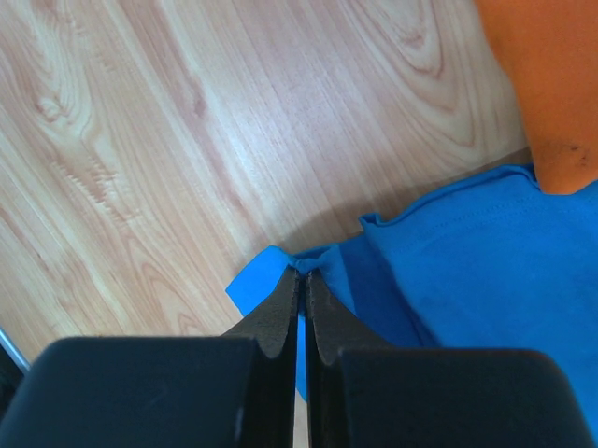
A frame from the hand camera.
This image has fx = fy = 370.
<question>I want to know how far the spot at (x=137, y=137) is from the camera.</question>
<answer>The depth is 8.4 inches.</answer>
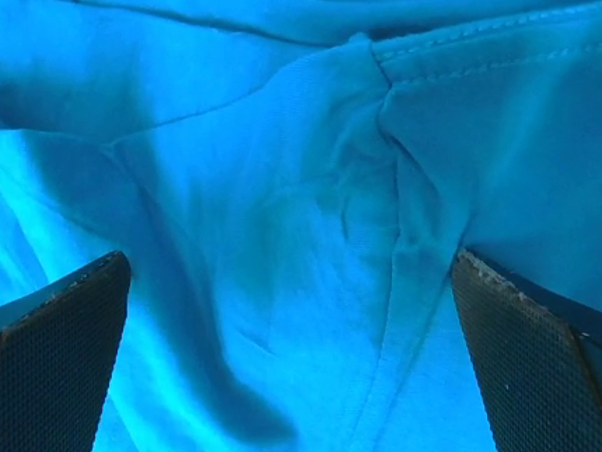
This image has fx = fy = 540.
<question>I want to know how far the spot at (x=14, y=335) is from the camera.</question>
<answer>The depth is 3.6 inches.</answer>
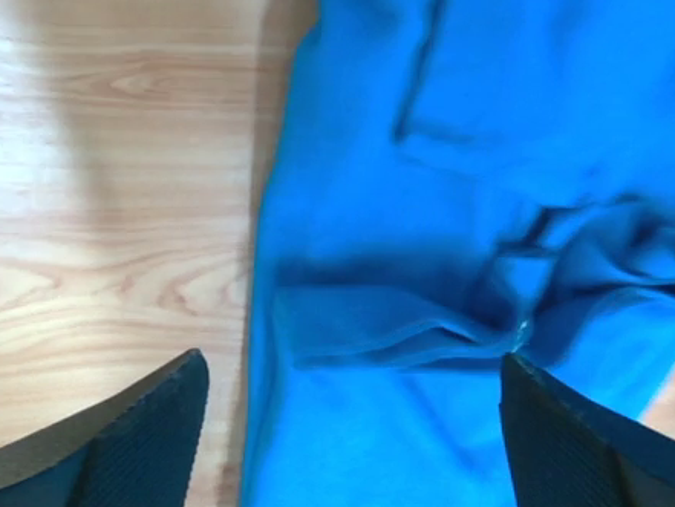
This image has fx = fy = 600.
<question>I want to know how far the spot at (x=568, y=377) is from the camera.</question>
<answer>The depth is 9.8 inches.</answer>
